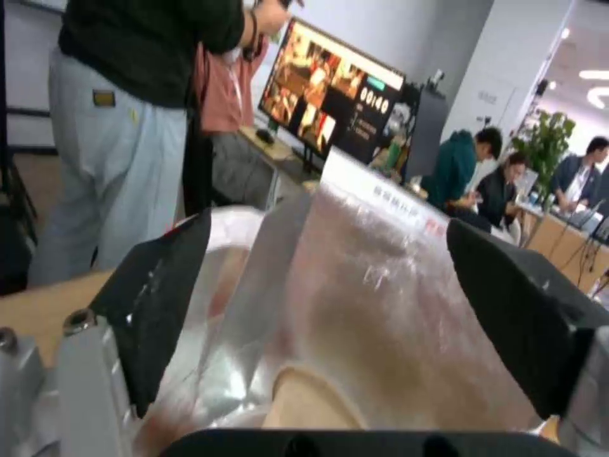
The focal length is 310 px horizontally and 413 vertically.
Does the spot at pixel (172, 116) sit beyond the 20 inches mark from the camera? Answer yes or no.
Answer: Yes
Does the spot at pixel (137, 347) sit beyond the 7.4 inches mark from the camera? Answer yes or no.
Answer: No
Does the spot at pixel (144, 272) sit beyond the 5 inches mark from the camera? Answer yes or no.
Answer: No
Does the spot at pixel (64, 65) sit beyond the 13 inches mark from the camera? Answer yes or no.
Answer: Yes
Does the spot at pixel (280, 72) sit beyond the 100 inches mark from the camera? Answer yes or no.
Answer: No
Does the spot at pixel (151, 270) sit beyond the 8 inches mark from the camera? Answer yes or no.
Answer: No
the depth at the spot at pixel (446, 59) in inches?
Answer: 186.2 inches
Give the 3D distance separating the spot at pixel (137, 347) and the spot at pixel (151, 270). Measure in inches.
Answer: 0.7 inches
